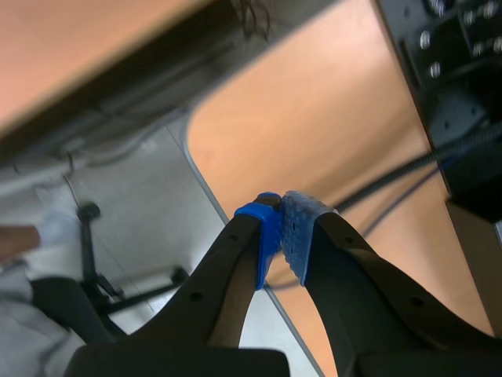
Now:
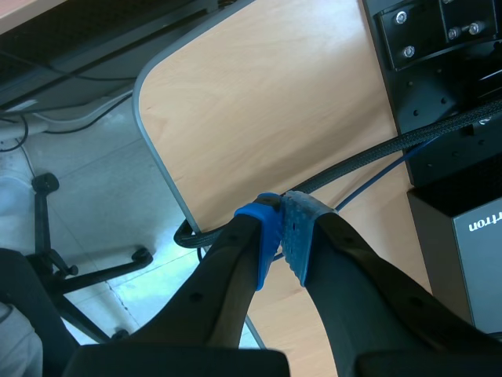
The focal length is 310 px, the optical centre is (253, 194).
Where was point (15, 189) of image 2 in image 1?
[63, 220]
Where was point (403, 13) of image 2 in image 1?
[426, 40]
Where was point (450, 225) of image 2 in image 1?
[493, 230]
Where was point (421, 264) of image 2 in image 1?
[466, 271]
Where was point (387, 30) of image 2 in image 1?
[412, 52]
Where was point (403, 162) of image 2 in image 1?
[438, 173]
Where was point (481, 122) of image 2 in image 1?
out of view
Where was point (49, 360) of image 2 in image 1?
out of view
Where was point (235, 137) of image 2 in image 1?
[275, 162]
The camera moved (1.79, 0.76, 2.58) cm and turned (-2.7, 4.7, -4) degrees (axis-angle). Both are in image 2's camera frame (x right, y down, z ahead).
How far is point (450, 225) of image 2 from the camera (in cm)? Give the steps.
Match in image 1: (493, 230)
Lens distortion: small
Corrected for the turn = (493, 230) rotated by (2.7, -4.7, 4) degrees = (451, 228)
Parallax in y = 228 - 225 = 3 px, too small to triangulate
Depth by eye ~ 29.0 cm
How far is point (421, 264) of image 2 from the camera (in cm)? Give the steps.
Match in image 1: (466, 271)
Lens distortion: small
Corrected for the turn = (466, 271) rotated by (2.7, -4.7, 4) degrees = (424, 265)
Parallax in x = 424 - 421 = 3 px, too small to triangulate
Depth by eye ~ 39.2 cm
